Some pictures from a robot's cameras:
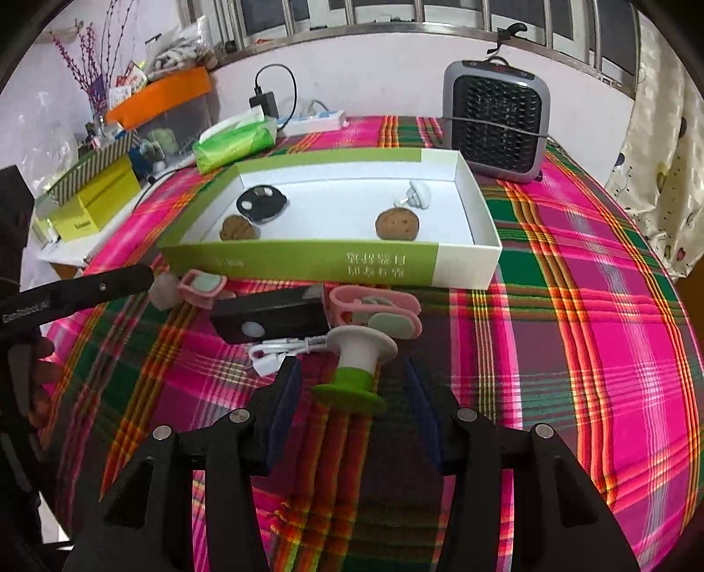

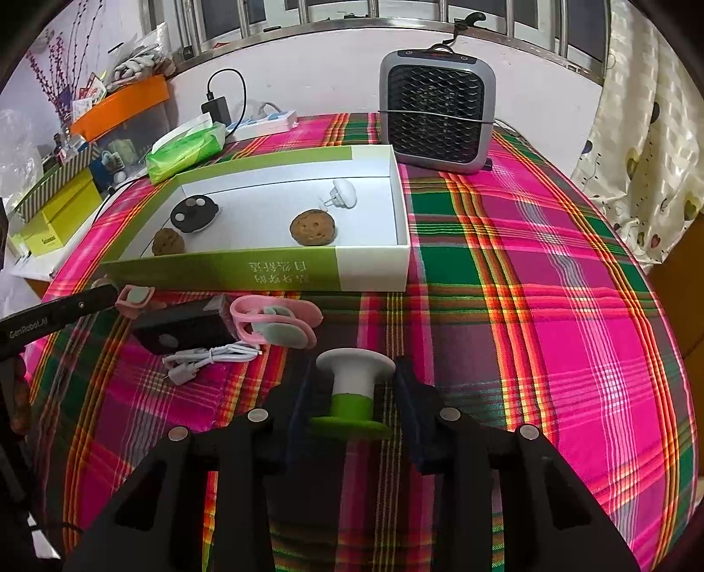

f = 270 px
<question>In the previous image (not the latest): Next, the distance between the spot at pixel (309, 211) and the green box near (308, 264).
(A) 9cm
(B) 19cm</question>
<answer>(A) 9cm</answer>
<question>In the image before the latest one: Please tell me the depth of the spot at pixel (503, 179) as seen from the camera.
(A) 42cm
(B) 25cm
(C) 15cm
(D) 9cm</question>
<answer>(B) 25cm</answer>
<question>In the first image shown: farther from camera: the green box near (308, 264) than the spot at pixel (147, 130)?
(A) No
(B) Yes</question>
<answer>(A) No</answer>
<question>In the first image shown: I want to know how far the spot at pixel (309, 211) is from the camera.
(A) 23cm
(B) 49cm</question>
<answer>(A) 23cm</answer>
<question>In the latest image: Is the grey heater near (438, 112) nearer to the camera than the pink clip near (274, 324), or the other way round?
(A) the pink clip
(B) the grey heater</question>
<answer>(A) the pink clip</answer>
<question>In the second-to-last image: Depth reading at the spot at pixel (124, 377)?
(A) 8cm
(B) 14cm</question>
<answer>(B) 14cm</answer>
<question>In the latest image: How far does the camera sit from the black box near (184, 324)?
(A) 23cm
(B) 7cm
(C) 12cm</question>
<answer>(C) 12cm</answer>
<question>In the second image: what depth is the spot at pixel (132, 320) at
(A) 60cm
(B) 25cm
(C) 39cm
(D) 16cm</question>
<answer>(D) 16cm</answer>
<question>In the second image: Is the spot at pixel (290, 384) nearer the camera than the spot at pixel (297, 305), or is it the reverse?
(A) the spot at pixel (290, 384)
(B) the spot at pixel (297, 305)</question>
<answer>(A) the spot at pixel (290, 384)</answer>
